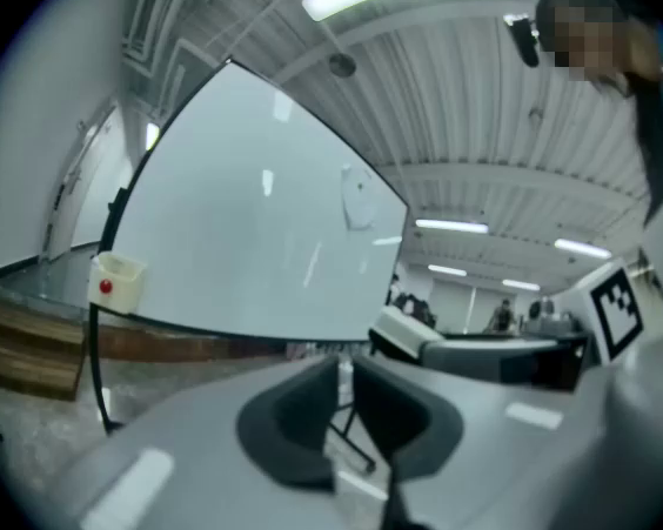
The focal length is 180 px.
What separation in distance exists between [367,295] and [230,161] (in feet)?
2.735

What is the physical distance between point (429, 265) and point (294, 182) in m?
4.534

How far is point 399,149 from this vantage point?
196.7 cm

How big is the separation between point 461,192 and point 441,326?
10.778ft

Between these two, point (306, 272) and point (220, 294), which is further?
point (306, 272)

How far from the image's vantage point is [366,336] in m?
0.955

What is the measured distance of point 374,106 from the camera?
1.458 m

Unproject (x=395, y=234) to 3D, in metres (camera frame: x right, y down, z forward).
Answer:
(0.390, -0.189, 1.035)

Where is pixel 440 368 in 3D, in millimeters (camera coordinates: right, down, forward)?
(74, 71, 98)

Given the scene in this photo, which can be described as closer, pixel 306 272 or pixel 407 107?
pixel 306 272

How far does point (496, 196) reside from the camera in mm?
1907

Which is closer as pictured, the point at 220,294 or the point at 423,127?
the point at 220,294

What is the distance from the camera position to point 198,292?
0.465m

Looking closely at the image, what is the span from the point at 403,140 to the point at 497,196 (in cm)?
166.1

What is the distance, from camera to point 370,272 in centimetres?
92.0

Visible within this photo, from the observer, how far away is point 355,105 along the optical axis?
1560mm

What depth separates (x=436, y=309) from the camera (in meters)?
4.086

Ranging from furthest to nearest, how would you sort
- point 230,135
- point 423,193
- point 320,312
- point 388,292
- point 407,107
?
point 423,193 > point 407,107 > point 388,292 > point 320,312 > point 230,135

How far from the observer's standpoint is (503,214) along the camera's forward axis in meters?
2.155

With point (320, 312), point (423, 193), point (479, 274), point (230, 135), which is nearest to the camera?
point (230, 135)

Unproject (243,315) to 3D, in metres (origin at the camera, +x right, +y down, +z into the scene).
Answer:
(-0.294, 0.167, 0.554)

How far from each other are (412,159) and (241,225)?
2411mm

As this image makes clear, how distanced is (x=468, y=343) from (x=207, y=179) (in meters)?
0.659
